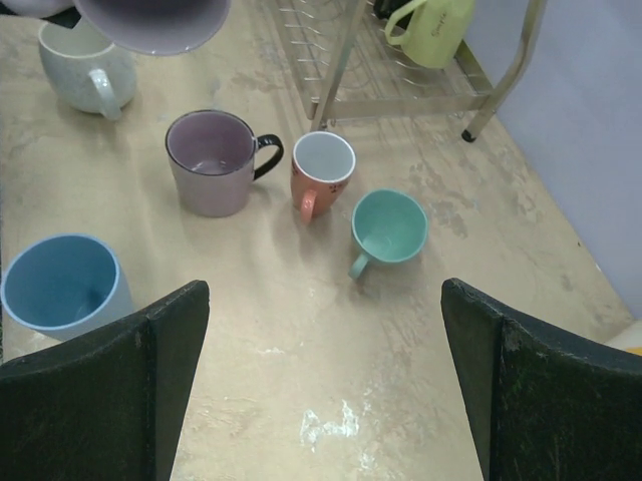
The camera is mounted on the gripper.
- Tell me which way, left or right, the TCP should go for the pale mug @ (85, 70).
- left
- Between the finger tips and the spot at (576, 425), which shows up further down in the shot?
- the spot at (576, 425)
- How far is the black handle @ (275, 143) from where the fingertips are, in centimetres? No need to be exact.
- about 31 centimetres
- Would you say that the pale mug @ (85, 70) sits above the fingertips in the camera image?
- yes
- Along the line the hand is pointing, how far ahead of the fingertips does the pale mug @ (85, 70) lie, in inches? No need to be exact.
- about 13 inches
